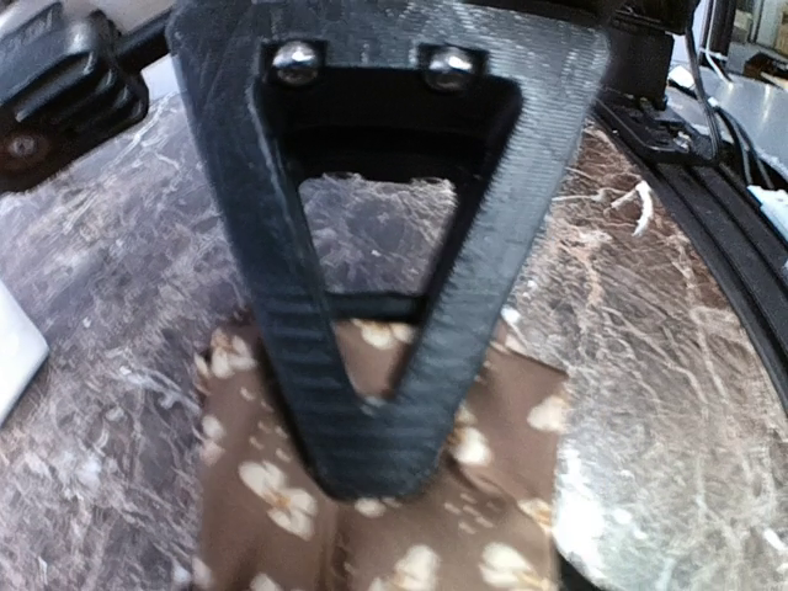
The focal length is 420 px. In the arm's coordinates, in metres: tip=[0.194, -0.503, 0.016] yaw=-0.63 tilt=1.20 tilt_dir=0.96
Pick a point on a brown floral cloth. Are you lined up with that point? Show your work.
Brown floral cloth: at (474, 532)
Spot straight below the gripper: (393, 521)
Offset right in the image: about 0.014 m
Offset up in the image: about -0.014 m
Image right, in the arm's axes = (cos(yaw), sin(yaw)) = (cos(-0.63), sin(-0.63)) = (0.808, -0.589)
Image up, in the arm's axes = (-sin(yaw), cos(yaw)) = (0.589, 0.808)
Move = offset right * image right + offset up * image up = 0.014 * (0.808, -0.589) + (-0.014) * (0.589, 0.808) = (0.003, -0.020) m
Target = tip + move = (0.194, -0.503) + (0.003, -0.020) = (0.197, -0.523) m
Distance to move = sqrt(0.003^2 + (-0.020)^2) = 0.02022 m
Lined up (within 0.02 m)? 0.02022 >= 0.02, so no
